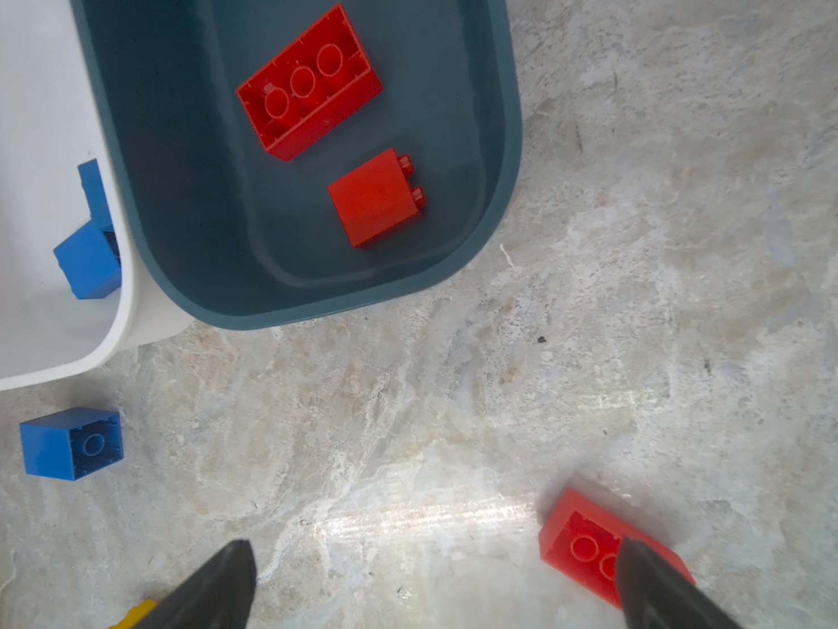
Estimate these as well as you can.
Operator: For someone standing behind the camera and facing the same way, is the small red lego at pixel column 375, row 198 to their left or right of the blue lego at pixel column 74, row 439?
Robot: Right
Operator: If a crop mistakenly cut the blue lego at pixel column 74, row 439 out of the photo, which half was removed, right or left?
Robot: Left
